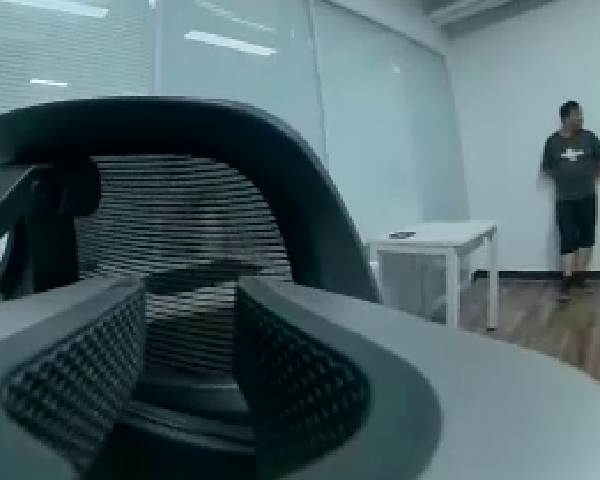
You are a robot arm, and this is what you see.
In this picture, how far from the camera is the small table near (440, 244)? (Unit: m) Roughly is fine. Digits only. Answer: 2.07
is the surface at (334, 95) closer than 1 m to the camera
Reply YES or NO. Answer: NO.
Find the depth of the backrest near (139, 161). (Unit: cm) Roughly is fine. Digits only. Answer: 16
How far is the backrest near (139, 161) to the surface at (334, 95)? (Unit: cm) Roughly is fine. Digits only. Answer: 212
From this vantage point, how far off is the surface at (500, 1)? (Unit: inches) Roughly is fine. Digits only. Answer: 109
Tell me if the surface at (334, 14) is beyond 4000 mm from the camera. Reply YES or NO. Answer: NO.
